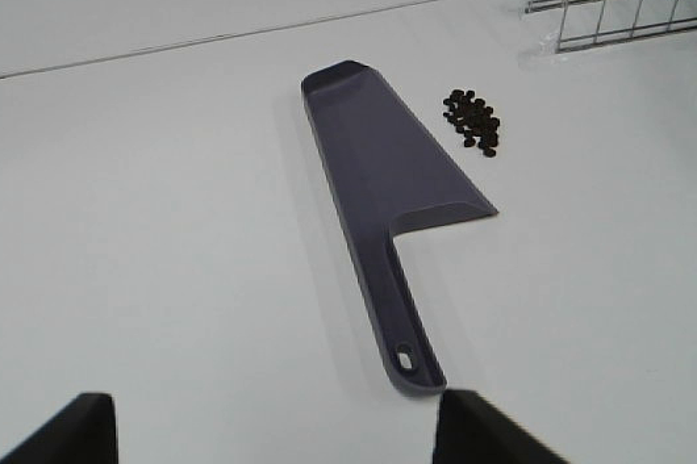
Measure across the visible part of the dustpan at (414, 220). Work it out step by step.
True span ≈ 11.5 cm
Opposite edges: (347, 241), (485, 199)
Span in the image = √((485 - 347)² + (241 - 199)²) = 144 px
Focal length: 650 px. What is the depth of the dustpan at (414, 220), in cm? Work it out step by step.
Distance from the camera = focal length × true span / span in the image = 650 × 11.5 / 144 = 51.9 cm
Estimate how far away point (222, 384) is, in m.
0.421
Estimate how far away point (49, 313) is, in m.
0.472
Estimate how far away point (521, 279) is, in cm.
45.5
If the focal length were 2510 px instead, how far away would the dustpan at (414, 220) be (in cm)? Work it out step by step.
Distance from the camera = focal length × true span / span in the image = 2510 × 11.5 / 144 = 200.5 cm
